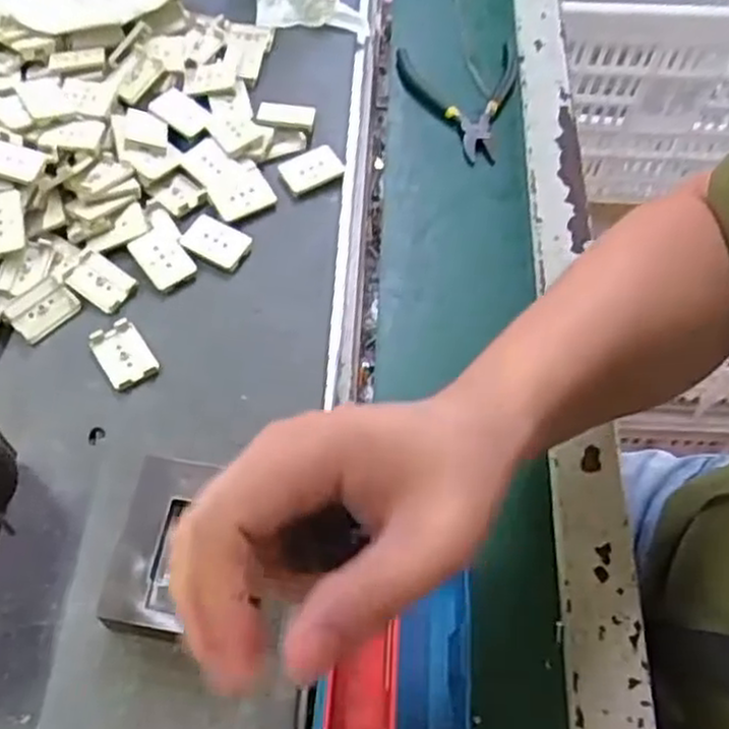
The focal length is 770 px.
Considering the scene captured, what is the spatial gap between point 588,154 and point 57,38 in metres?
0.741

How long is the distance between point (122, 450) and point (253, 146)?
0.218m

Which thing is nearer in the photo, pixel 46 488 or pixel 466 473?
pixel 466 473

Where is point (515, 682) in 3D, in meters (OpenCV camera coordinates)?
(0.072, 0.155, 0.378)

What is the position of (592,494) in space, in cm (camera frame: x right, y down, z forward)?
(12.2, 7.1, 43.2)

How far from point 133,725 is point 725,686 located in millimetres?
282

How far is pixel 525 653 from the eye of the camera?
0.386 metres

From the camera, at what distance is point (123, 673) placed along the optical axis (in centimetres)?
33.5

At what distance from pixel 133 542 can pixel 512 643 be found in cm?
19.4

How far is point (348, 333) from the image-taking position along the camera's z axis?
480 mm

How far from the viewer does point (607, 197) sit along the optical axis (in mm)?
1115

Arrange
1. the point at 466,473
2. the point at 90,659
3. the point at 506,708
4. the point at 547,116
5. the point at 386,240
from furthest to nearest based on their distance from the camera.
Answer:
the point at 547,116, the point at 386,240, the point at 506,708, the point at 90,659, the point at 466,473

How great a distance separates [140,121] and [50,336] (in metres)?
0.160

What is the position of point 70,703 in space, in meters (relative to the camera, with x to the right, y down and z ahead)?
(-0.132, 0.152, 0.328)

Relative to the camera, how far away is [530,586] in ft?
1.323

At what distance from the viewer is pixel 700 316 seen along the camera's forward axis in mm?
347

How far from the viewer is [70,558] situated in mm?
361

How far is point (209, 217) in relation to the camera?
0.465 meters

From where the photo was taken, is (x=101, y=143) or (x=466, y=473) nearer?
(x=466, y=473)

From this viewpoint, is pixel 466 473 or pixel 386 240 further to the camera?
pixel 386 240

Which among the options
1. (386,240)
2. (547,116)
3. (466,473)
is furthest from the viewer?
(547,116)

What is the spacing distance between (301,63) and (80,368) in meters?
0.284

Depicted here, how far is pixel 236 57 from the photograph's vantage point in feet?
1.789
